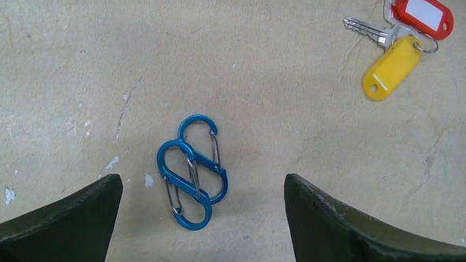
As seen from the camera, a string stretched from the yellow tag at 398,60 to the gripper would run in which direction, right or left?
=> left
With the gripper at the image centre, which of its sides is more likely to bump the yellow tag at 398,60, left or right?
=> right
